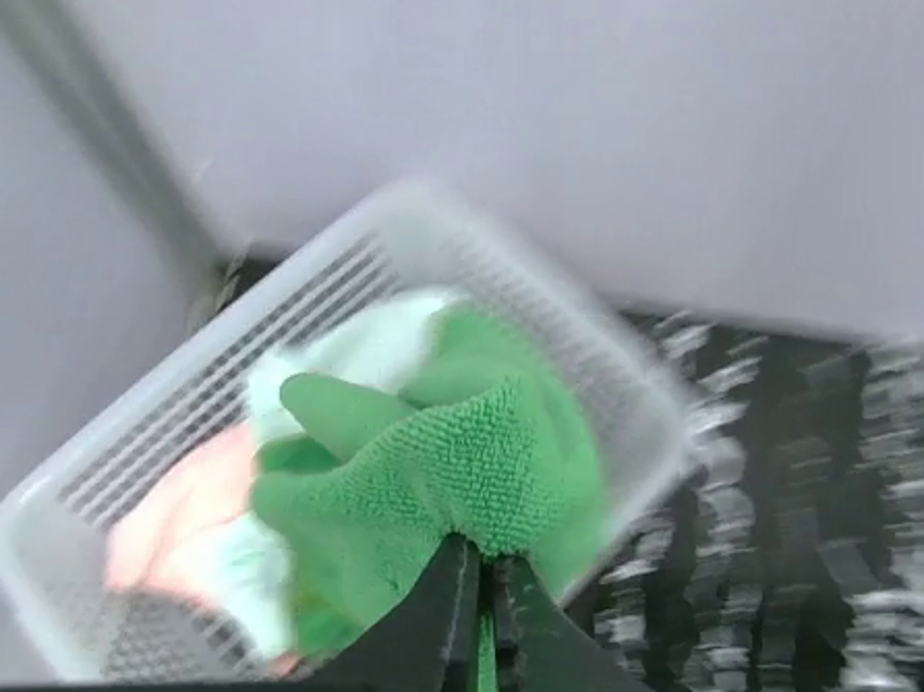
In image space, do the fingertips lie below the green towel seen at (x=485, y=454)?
Yes.

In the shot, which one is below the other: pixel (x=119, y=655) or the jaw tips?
Pixel (x=119, y=655).

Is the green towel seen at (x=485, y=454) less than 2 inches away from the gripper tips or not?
Yes.

